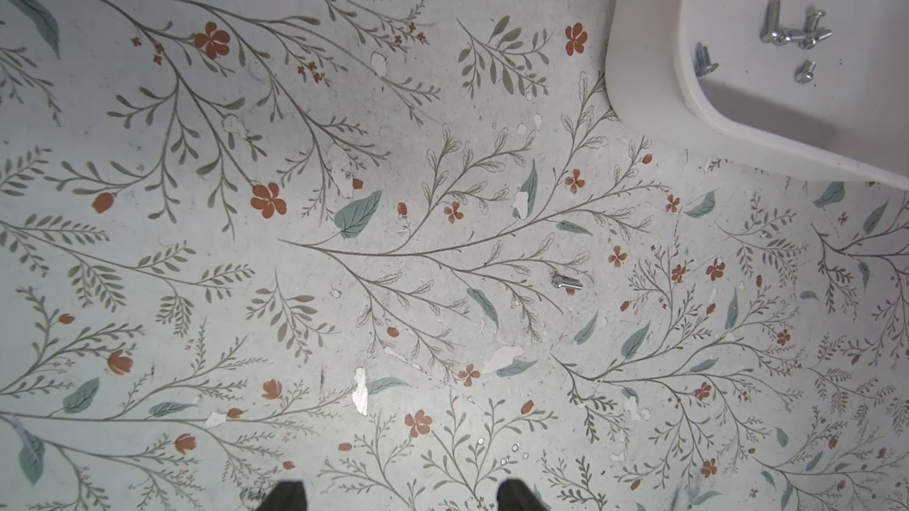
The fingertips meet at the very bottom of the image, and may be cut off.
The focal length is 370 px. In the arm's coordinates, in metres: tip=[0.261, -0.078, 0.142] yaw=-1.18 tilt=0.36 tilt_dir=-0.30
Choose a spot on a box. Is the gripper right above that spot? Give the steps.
Box: at (641, 80)
Where the gripper would land: (355, 334)
Gap right in the picture ≈ 0.158 m
Gap up in the picture ≈ 0.134 m
Picture right, in the arm's axes = (cos(yaw), sin(yaw)) = (cos(-1.18), sin(-1.18)) = (0.381, -0.925)
Picture up, in the arm's axes = (-sin(yaw), cos(yaw)) = (0.925, 0.381)
Move = gap right × picture right + gap up × picture up = 0.158 × (0.381, -0.925) + 0.134 × (0.925, 0.381) = (0.184, -0.095) m
Goal = tip + move = (0.261, -0.078) + (0.184, -0.095) = (0.445, -0.173) m
Length of the move = √(0.184² + (-0.095)²) = 0.207 m
Lined up (within 0.02 m)? 0.207 ≥ 0.02, so no
